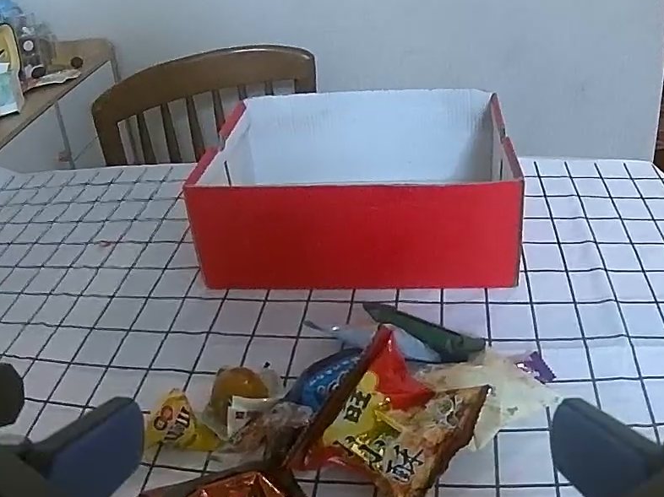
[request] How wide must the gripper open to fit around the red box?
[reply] Around 275 mm.
